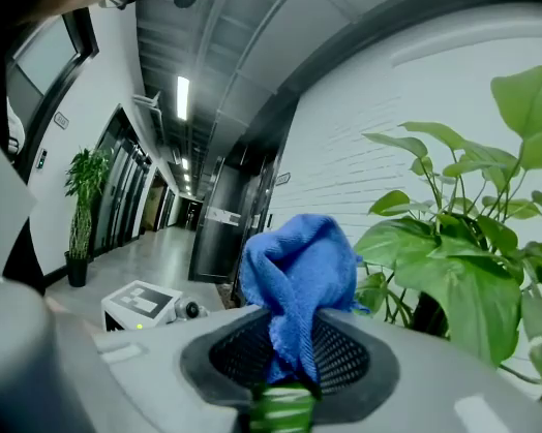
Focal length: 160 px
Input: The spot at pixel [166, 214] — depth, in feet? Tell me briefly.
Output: Depth: 15.4 feet.
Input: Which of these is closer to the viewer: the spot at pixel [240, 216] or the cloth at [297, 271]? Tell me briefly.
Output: That would be the cloth at [297, 271].
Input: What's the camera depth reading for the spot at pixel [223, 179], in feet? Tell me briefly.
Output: It's 10.7 feet away.
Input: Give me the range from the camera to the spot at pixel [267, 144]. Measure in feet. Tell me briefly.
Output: Close to 9.6 feet.
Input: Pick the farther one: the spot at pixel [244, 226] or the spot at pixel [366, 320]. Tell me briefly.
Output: Probably the spot at pixel [244, 226].
